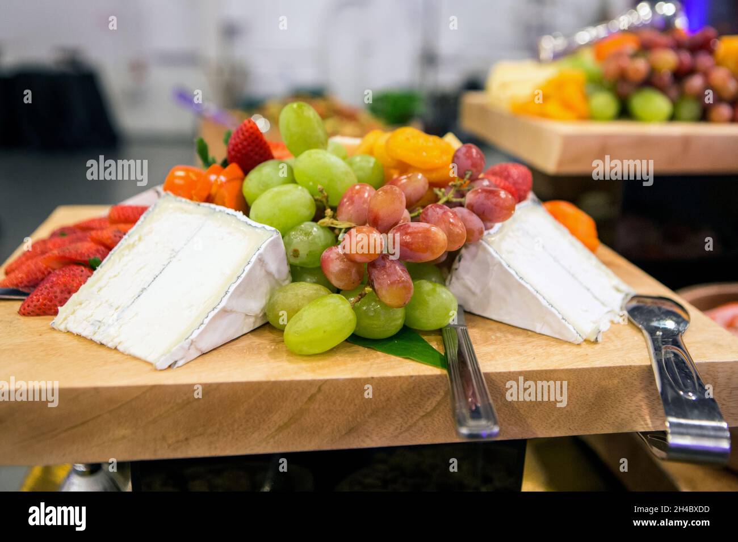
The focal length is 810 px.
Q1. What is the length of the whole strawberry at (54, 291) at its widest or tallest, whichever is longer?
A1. 4.0 centimetres

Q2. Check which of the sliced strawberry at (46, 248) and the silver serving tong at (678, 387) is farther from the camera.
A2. the sliced strawberry

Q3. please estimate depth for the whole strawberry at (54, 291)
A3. 39.8 centimetres

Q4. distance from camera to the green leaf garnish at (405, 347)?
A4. 37.6 centimetres

